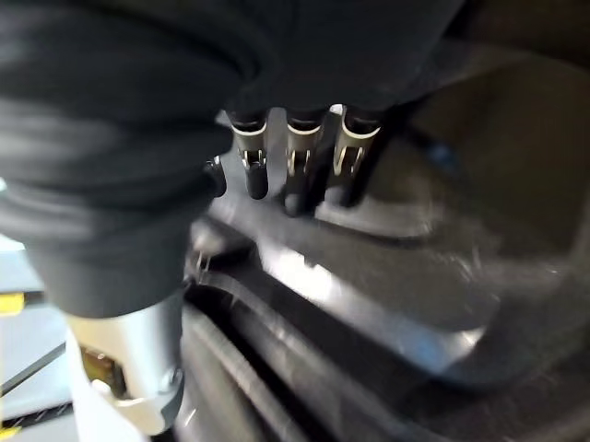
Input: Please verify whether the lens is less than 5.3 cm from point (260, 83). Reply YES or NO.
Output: NO
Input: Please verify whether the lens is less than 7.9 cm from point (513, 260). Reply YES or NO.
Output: NO
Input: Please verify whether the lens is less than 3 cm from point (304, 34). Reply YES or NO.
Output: NO
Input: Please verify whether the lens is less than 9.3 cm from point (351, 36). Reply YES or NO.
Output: YES
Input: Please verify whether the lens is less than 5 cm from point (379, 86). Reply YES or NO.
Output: NO
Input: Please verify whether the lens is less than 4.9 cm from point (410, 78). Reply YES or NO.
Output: NO
